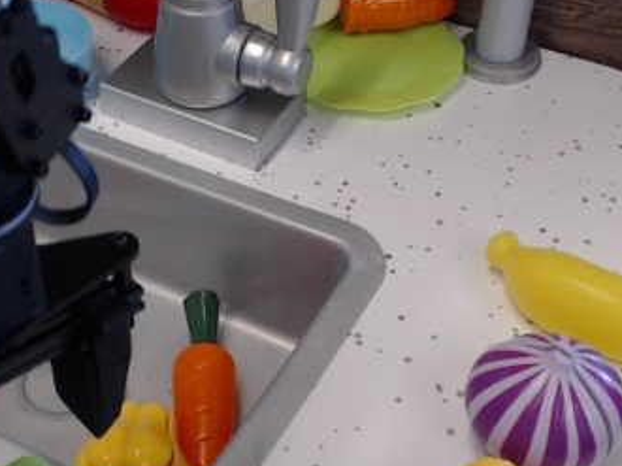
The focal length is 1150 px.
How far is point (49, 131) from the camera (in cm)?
29.0
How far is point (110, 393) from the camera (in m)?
0.369
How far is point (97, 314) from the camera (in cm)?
35.1
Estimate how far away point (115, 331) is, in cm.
35.2
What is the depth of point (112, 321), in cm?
35.0
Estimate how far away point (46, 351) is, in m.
0.351
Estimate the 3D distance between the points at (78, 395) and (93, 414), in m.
0.009
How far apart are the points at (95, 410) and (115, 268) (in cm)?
5.4
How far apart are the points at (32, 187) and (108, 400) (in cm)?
9.5
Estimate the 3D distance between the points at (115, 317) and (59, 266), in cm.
2.3
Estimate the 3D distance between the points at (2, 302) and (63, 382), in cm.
7.7
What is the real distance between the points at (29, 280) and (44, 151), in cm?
4.5
